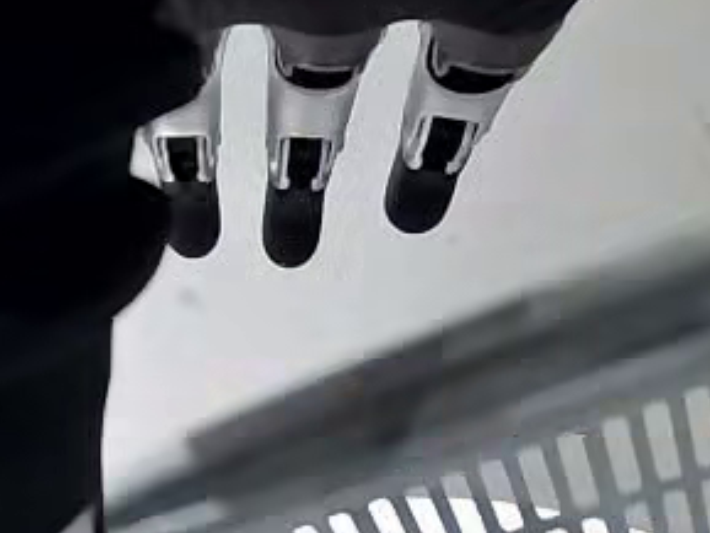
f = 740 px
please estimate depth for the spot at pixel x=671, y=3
approx. 521 millimeters
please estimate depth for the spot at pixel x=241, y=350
approx. 522 millimeters
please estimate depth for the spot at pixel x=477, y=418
approx. 150 millimeters
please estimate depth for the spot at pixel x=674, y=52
approx. 529 millimeters
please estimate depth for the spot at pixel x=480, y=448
approx. 168 millimeters
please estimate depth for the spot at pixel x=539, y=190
approx. 535 millimeters
